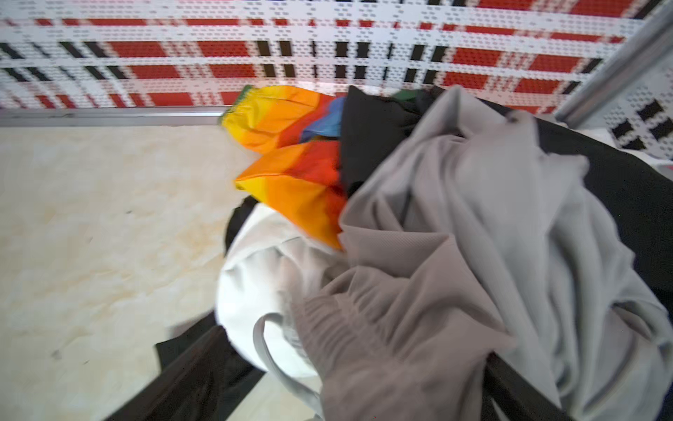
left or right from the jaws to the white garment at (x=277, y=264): left
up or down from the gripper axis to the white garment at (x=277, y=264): down
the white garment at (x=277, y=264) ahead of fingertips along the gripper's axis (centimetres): 10
